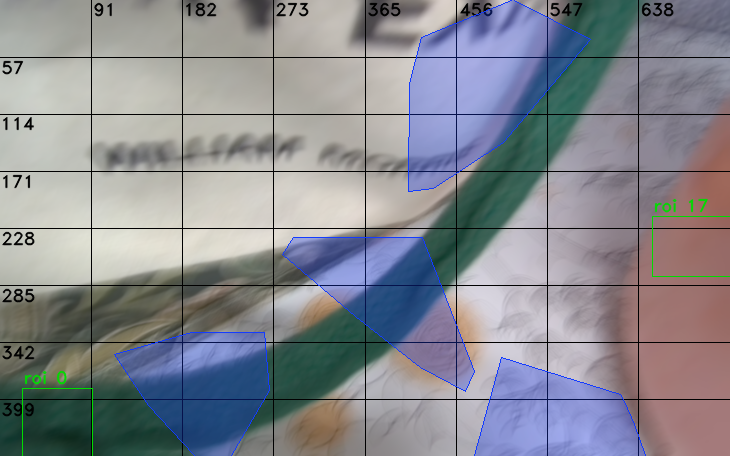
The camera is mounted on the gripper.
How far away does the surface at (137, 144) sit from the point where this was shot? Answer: Roughly 8.1 centimetres from the viewpoint.
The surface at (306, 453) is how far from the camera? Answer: About 15.5 centimetres from the camera.
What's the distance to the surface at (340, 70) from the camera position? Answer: I'd say 6.5 centimetres.
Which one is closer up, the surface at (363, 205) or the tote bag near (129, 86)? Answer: The tote bag near (129, 86) is in front.
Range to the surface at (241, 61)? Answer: 6.5 centimetres, roughly.
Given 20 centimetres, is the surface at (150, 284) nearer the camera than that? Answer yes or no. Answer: yes
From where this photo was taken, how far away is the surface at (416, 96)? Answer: Around 7.0 centimetres.
